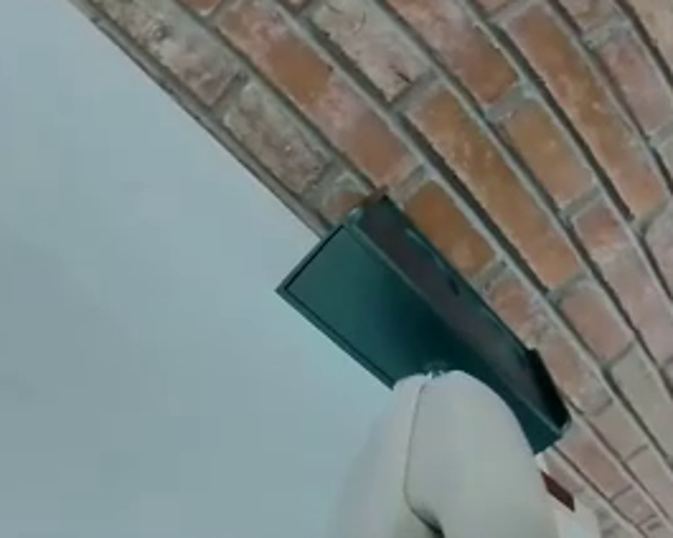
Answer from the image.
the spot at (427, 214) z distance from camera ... 14.9 inches
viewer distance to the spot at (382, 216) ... 12.4 inches
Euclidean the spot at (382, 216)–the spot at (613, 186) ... 9.3 inches
